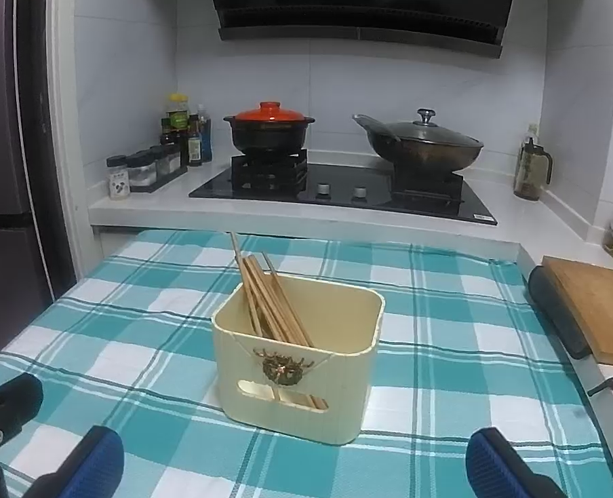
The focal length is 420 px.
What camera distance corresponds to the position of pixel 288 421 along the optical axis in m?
0.402

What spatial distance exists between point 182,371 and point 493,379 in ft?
1.347

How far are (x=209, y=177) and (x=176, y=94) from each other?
34.1 cm

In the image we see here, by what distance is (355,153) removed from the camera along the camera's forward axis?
54.37 inches

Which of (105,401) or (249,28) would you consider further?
(249,28)

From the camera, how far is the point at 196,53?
4.303ft

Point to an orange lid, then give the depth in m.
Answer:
(269, 113), 1.073 m

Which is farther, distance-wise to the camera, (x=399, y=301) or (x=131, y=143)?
(x=131, y=143)

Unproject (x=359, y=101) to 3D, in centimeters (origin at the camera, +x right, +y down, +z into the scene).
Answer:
(17.3, -48.9, 130.9)

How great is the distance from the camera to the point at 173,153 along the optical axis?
1188 mm

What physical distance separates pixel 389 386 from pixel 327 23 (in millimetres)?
1076

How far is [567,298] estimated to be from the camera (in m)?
0.561

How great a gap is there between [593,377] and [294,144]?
0.913 meters

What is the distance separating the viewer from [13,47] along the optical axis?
0.741 meters

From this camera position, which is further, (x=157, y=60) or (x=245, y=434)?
(x=157, y=60)

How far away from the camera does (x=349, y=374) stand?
0.361m

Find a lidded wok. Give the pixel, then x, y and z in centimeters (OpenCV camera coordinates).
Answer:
(422,144), at (27.5, -25.2, 94.7)

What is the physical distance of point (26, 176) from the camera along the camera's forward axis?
2.826ft

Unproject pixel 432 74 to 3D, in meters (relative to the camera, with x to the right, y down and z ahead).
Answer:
(0.407, -0.575, 1.228)
